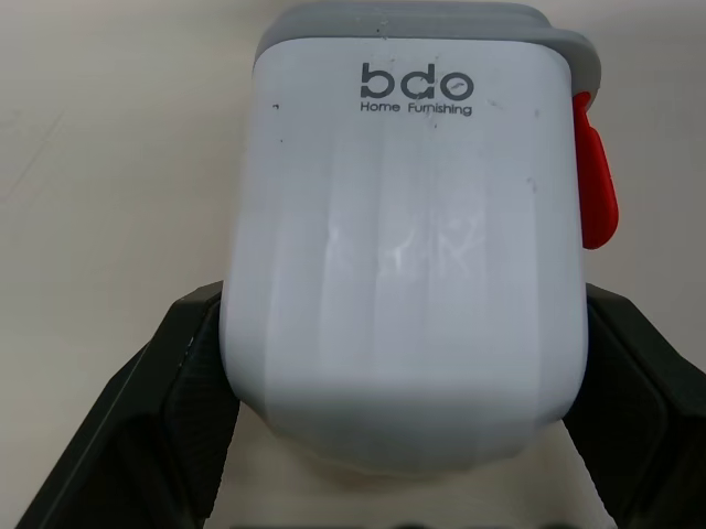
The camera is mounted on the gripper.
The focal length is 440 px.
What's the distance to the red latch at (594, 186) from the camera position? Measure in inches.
~3.1 in.
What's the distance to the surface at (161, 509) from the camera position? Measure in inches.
~2.4 in.
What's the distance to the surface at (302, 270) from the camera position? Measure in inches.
~2.5 in.
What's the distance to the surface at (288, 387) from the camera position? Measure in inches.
~2.4 in.
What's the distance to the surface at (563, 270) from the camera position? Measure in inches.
~2.6 in.
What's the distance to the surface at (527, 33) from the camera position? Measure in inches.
~3.0 in.
